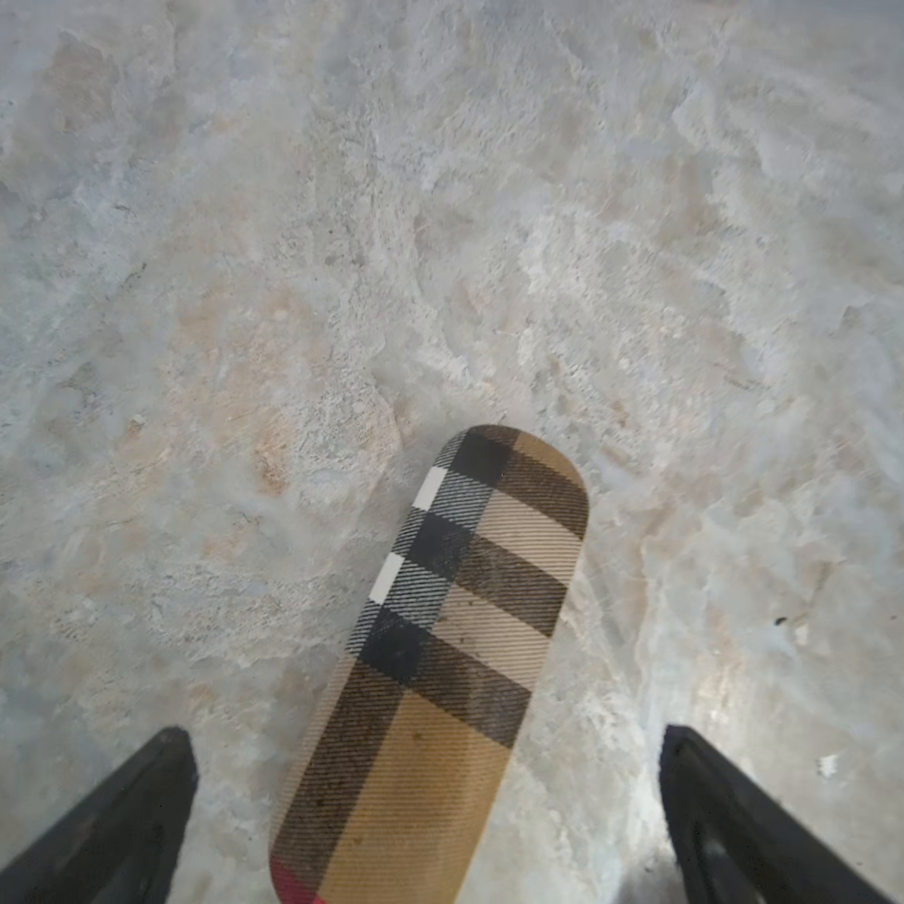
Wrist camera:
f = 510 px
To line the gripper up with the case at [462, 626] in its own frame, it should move 0.010 m right and 0.030 m down.
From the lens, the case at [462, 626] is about 0.163 m away.
